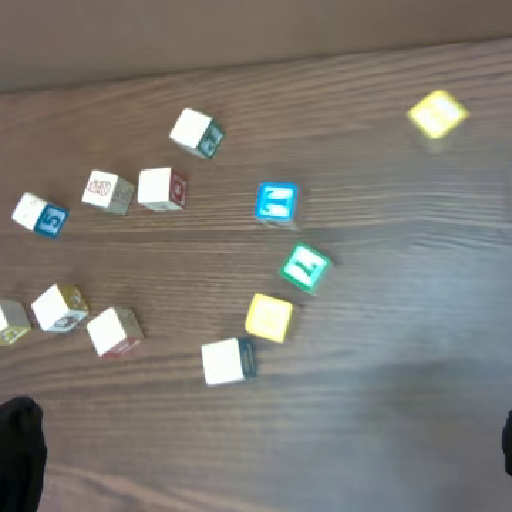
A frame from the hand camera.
Input: Which side of the frame should the arm head for if it wants to avoid the white cube seen at [115, 333]: left or right?
Output: right
Input: If the robot grabbed the white cube seen at [115, 333] when it meant to grab the teal-printed cube seen at [306, 265], did it err to the left or right?
Output: left
Input: Would the pale cube seen at [2, 322] have to move leftward in the picture to reach its centre?
Output: no
Input: Suppose each object is pasted where the other one was. Is the teal-printed cube seen at [306, 265] now to the left or right of the pale cube seen at [2, 322]?
Output: left
